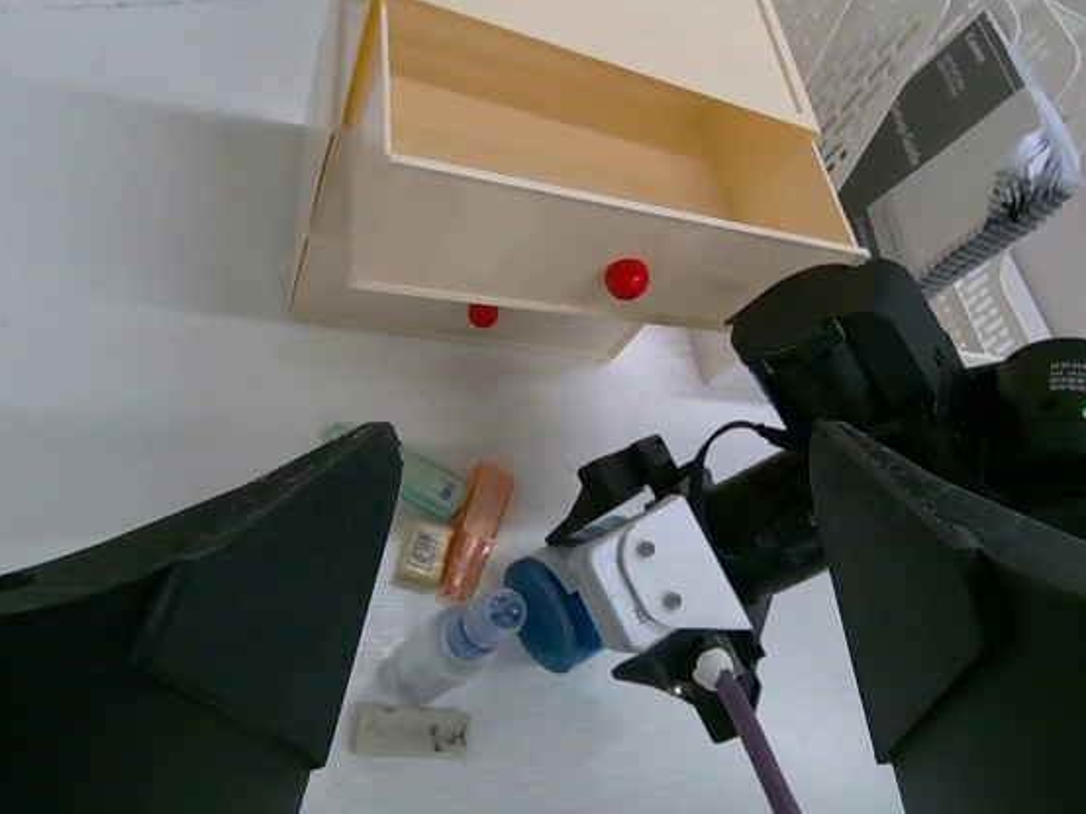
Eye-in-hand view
The white eraser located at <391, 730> is the destination. Which way should the red knob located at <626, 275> be pushed: left or right? left
The white eraser stays where it is. Does the drawer located at <530, 187> need to move up or down in the image to get there? down
Say whether the red knob appears up or down from the white eraser in the image. up
